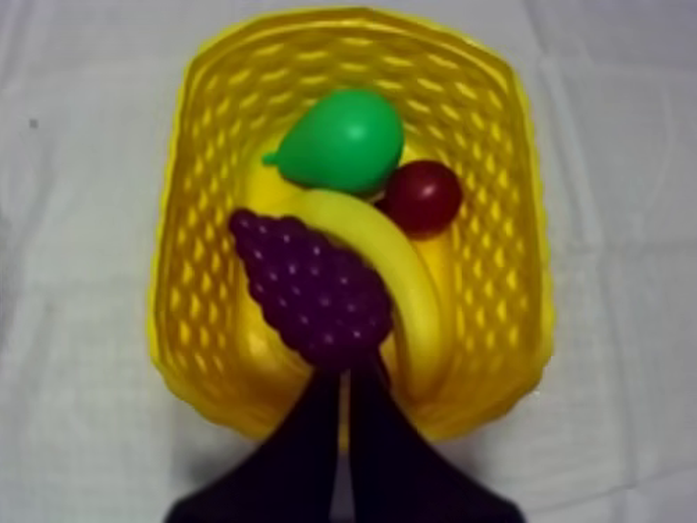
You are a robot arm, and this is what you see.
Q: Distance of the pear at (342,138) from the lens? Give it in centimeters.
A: 30 centimeters
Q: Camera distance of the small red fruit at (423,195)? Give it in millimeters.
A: 308 millimeters
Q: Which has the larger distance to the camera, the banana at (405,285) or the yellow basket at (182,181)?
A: the banana
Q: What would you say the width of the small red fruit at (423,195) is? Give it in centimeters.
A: 4 centimeters
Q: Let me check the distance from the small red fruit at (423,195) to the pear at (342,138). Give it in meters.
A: 0.06 meters
